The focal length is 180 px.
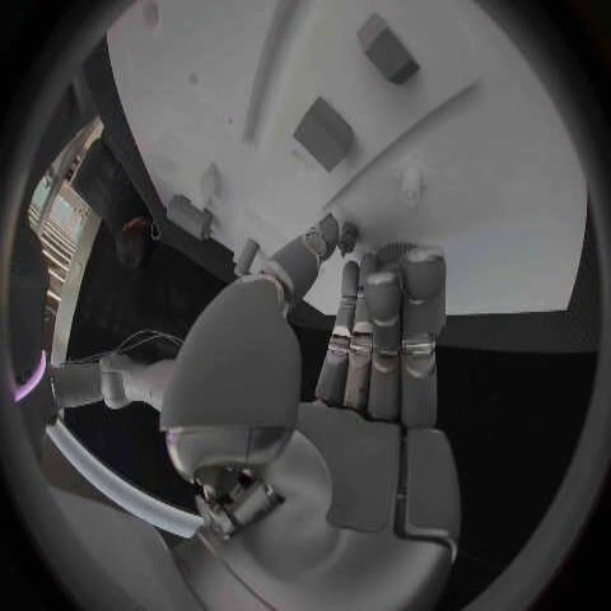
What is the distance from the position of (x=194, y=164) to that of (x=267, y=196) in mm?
74

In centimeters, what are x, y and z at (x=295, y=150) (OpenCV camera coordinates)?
(-0.7, -7.3, 8.5)

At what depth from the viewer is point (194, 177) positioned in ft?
0.375

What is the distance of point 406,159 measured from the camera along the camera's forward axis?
6.8 cm

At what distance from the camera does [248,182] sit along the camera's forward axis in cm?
12.9

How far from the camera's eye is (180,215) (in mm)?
171

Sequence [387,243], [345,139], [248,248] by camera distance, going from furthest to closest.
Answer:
[248,248]
[387,243]
[345,139]

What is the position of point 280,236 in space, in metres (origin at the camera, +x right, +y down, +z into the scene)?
(-0.029, -0.059, 0.174)

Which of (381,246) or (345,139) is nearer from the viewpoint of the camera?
(345,139)

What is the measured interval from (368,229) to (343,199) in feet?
0.096

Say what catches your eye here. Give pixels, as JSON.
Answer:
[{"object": "board", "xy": [484, 191]}]

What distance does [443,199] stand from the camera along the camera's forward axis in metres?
0.073

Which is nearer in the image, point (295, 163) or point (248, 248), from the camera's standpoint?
point (295, 163)

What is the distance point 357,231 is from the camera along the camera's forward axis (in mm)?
130

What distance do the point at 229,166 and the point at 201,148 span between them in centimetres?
3.0

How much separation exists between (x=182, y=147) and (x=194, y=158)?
1.7 centimetres

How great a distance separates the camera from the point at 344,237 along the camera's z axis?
0.408 ft

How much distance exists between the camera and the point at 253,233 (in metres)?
0.176
